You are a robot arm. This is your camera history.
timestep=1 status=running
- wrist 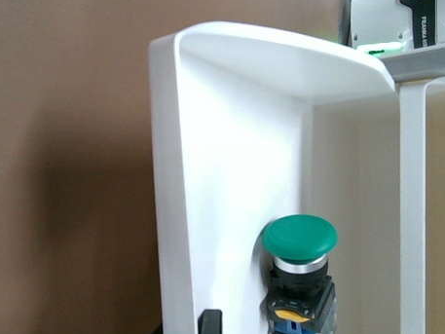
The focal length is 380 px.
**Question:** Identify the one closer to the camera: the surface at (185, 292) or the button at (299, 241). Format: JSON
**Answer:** {"result": "surface at (185, 292)"}

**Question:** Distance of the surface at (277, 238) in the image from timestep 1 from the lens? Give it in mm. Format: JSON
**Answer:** {"result_mm": 203}

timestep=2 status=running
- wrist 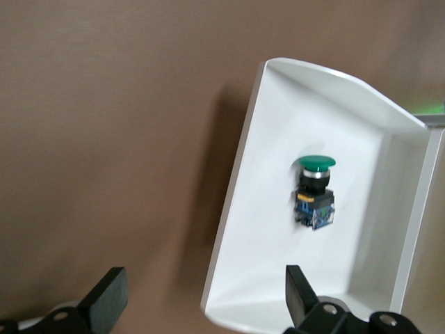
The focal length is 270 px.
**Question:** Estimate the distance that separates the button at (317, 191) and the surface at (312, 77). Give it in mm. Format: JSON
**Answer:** {"result_mm": 123}

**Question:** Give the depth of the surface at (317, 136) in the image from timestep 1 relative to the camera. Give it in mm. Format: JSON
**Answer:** {"result_mm": 263}

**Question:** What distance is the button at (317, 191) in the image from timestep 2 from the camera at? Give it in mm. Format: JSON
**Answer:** {"result_mm": 301}

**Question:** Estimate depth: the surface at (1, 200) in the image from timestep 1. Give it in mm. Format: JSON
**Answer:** {"result_mm": 168}

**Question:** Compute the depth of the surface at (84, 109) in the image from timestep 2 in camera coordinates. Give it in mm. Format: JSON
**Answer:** {"result_mm": 249}

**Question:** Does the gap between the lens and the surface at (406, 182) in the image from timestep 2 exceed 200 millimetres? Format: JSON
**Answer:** {"result": true}

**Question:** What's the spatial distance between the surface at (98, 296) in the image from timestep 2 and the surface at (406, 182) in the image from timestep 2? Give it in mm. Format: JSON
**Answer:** {"result_mm": 413}

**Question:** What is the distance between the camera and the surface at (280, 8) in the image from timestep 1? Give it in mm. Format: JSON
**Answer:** {"result_mm": 458}

